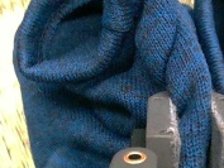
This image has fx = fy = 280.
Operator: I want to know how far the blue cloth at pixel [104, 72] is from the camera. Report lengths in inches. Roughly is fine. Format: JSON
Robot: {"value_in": 5}
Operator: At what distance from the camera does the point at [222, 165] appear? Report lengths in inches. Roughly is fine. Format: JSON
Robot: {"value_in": 3}
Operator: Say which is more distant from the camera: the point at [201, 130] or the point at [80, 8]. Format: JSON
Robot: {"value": "point at [80, 8]"}
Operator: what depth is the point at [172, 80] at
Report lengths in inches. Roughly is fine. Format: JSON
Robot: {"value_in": 4}
